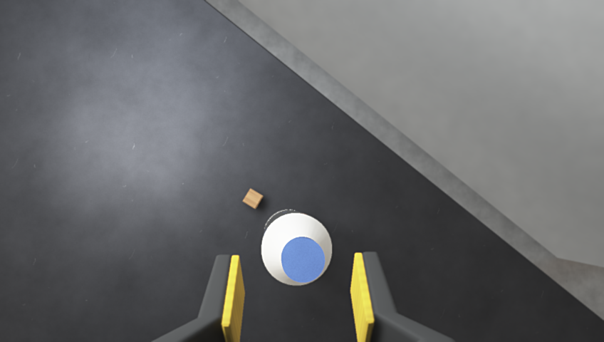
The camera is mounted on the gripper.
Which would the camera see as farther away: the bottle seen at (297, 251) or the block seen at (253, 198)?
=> the block
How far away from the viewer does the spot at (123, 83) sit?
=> roughly 449 millimetres
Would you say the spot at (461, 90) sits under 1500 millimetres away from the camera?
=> yes
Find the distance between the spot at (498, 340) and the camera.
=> roughly 466 millimetres
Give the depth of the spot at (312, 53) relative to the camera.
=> roughly 1364 millimetres
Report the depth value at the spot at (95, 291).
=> roughly 431 millimetres
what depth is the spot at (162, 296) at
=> roughly 436 millimetres
